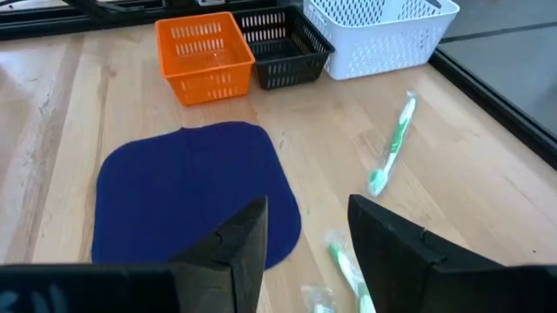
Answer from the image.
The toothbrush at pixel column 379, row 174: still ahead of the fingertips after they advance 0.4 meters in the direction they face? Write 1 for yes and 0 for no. 0
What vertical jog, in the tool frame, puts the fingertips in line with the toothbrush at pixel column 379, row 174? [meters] Down: 0.065 meters
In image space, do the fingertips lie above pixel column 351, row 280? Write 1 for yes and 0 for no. 1
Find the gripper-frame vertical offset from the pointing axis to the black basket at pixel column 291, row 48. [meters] Up: 0.063 meters
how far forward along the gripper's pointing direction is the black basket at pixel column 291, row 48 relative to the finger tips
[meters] 0.416 meters
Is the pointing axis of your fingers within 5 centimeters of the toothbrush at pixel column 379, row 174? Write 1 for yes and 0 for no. 0
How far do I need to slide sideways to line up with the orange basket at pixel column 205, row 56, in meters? Left: 0.130 meters
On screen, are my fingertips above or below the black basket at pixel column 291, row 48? Below
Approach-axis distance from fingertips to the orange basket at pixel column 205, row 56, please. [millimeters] 383 millimeters
